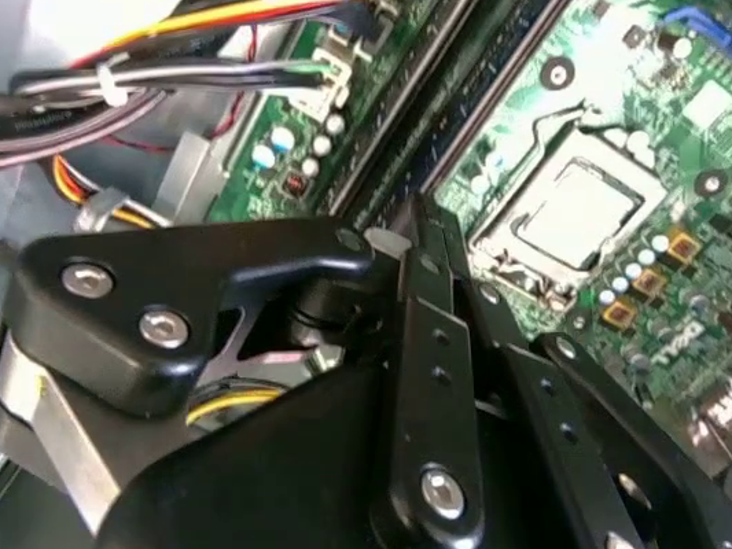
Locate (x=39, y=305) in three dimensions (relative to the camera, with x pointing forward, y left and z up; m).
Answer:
(0.070, 0.041, -0.004)

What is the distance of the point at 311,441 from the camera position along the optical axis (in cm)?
7.2

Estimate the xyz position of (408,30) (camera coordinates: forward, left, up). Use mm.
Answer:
(172, -14, 78)

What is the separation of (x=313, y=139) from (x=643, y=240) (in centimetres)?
13.1

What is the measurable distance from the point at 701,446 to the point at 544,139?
160 millimetres

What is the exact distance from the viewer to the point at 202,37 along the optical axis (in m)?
0.132

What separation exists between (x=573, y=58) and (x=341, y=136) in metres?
0.082

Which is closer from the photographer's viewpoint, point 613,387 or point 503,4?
point 613,387

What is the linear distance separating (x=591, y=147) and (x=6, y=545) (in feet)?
0.818

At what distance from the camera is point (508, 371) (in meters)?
0.098

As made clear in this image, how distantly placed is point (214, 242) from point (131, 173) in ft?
0.462

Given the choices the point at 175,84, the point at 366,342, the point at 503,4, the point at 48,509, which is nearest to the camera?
the point at 366,342

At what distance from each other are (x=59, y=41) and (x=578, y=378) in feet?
0.678

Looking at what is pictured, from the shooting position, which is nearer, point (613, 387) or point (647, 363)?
point (613, 387)

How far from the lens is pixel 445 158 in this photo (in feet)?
0.610

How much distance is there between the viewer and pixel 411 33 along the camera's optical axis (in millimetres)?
172

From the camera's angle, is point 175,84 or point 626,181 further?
point 626,181

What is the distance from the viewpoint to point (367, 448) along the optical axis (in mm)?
75

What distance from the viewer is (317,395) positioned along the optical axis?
0.080m

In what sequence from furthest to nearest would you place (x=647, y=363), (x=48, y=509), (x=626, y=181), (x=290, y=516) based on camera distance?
(x=647, y=363) > (x=48, y=509) > (x=626, y=181) > (x=290, y=516)

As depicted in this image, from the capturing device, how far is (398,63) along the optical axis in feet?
0.578

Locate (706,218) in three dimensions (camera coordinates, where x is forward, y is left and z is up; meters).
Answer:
(0.205, -0.132, 0.022)

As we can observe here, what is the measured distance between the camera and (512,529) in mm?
73
